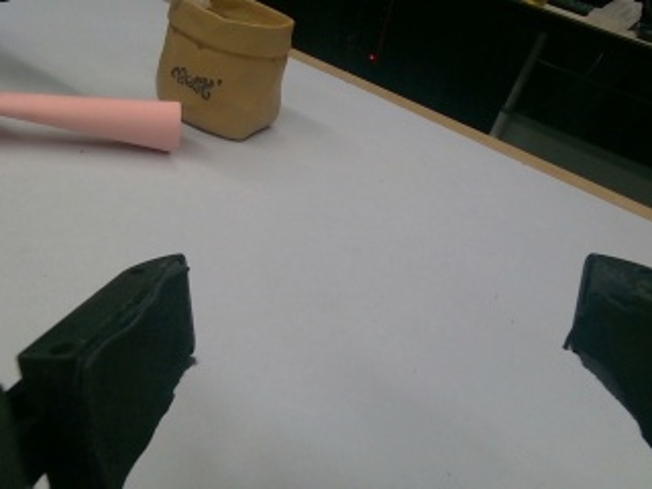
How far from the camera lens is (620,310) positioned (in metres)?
0.079

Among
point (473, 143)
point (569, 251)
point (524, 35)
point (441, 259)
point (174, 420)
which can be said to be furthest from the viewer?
point (524, 35)

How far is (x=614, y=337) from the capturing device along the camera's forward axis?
80 millimetres

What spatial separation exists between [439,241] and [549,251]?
0.083 metres

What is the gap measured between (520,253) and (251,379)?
0.194 metres

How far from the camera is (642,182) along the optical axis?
1.451 m

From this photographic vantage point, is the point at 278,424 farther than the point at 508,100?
No

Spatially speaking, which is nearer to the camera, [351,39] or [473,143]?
[473,143]

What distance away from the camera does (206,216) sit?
231mm

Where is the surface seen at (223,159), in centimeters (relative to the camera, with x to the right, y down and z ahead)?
(-6.4, -5.3, 28.2)

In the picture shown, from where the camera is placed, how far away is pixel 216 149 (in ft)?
0.956

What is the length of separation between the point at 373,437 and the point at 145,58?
37.4cm

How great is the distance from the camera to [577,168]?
5.075 ft

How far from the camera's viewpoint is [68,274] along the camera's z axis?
0.594 feet

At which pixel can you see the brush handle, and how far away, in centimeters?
(78, 115), 24.6 centimeters

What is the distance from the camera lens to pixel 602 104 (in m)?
1.441

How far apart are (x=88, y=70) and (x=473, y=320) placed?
0.333 meters

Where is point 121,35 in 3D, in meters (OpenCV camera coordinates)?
(-0.192, -0.197, 0.423)
